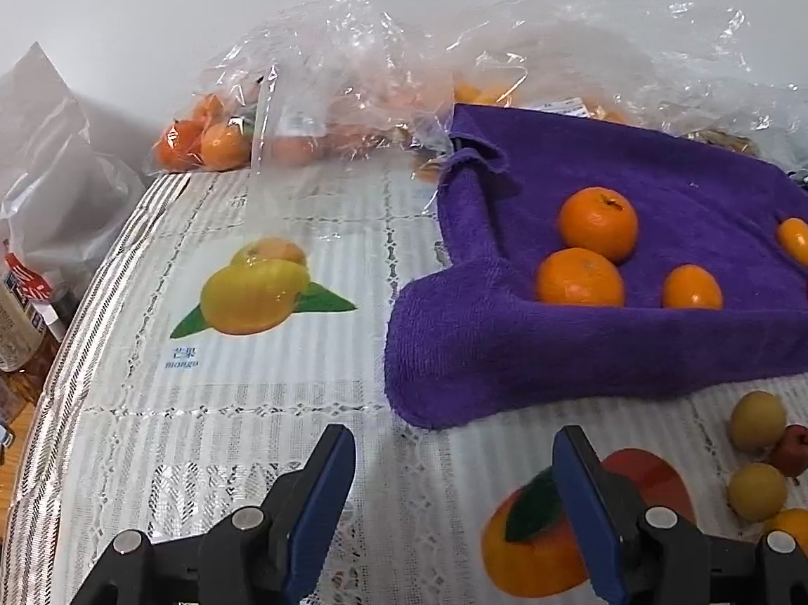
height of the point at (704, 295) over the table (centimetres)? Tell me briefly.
It's 2.9 centimetres up.
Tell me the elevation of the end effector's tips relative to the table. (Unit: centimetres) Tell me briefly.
The drop is 1.9 centimetres.
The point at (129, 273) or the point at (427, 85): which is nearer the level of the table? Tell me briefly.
It's the point at (129, 273).
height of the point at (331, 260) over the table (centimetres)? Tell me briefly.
It's 0.0 centimetres up.
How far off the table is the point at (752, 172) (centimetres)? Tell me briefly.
Its height is 2.8 centimetres.
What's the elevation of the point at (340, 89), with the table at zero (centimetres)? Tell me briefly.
Its height is 5.1 centimetres.
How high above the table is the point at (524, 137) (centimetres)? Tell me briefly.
Its height is 2.1 centimetres.
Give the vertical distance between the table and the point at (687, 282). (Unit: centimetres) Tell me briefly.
Its height is 2.9 centimetres.
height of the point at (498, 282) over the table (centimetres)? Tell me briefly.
Its height is 4.0 centimetres.
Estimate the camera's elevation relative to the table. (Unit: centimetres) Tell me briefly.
It's 13.9 centimetres up.
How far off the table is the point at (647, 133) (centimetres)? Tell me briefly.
Its height is 3.5 centimetres.
